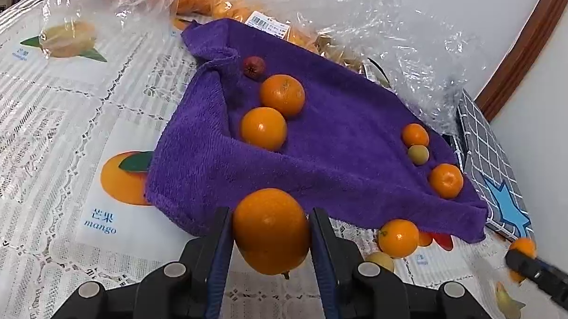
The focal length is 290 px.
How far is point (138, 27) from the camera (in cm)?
27.5
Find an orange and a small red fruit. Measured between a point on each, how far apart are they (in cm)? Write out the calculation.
Orange: at (271, 225), depth: about 10.5 cm
Small red fruit: at (252, 64), depth: about 28.2 cm
Gap in the image plane: about 11.0 cm
Depth gap = 28.2 - 10.5 = 17.7 cm
Total distance = sqrt(gap in the image plane^2 + depth gap^2) = sqrt(11.0^2 + 17.7^2) = 20.8 cm
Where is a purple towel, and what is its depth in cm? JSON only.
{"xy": [344, 159], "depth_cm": 26.2}
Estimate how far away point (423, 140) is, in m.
0.347
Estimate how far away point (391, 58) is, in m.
0.410
